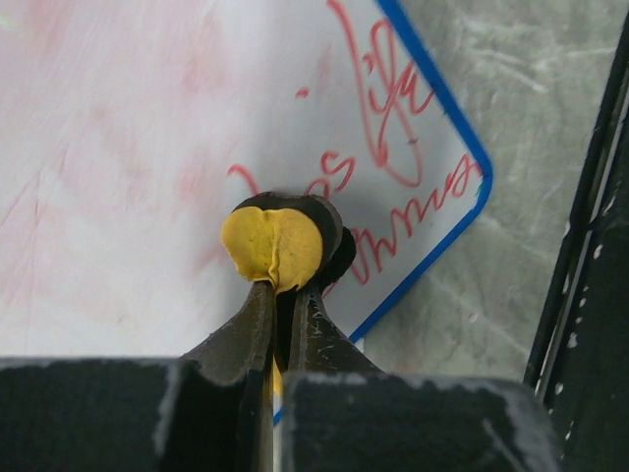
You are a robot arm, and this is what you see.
Prompt: distance from the spot at pixel x=133, y=184 to the spot at pixel x=24, y=36?
[A] 1.4 cm
[B] 4.2 cm
[C] 7.4 cm
[D] 2.4 cm
Response: [B] 4.2 cm

Prompt: distance from the spot at pixel x=426, y=145 to the spot at pixel x=91, y=317?
[A] 26.8 cm
[B] 13.1 cm
Response: [B] 13.1 cm

Prompt: distance from the spot at pixel x=314, y=215 to the spot at pixel x=601, y=366?
[A] 13.6 cm
[B] 22.9 cm
Response: [A] 13.6 cm

Prompt: How far from the camera would you say the spot at pixel x=133, y=184 is?
[A] 12.0 cm
[B] 8.1 cm
Response: [A] 12.0 cm

Prompt: please estimate depth for the spot at pixel x=601, y=366
[A] 16.9 cm
[B] 30.9 cm
Response: [A] 16.9 cm

Prompt: From where the camera is, is the spot at pixel x=426, y=145 the more distant one compared to the spot at pixel x=24, y=36?
[A] No
[B] Yes
Response: [B] Yes

